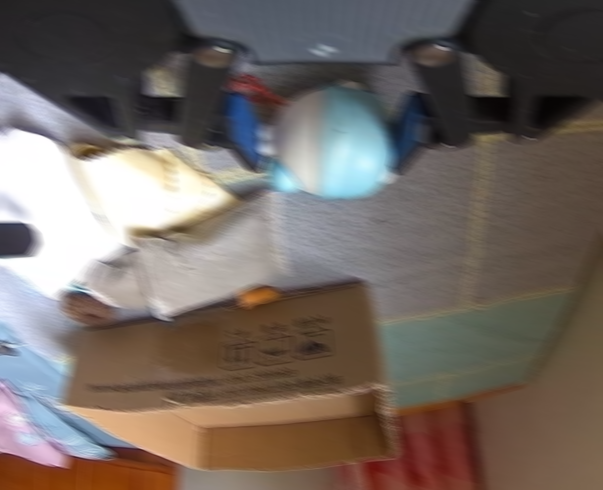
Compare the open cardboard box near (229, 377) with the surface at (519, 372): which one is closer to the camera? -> open cardboard box near (229, 377)
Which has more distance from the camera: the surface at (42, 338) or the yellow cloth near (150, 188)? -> surface at (42, 338)
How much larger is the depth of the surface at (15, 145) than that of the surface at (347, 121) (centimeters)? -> 3.2
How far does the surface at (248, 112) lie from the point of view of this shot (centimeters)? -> 11.5
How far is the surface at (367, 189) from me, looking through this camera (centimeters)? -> 13.3
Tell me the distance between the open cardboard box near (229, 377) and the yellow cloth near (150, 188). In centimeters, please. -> 12.2
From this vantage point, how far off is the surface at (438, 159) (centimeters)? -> 17.8
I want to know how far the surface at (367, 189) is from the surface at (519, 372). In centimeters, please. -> 37.7
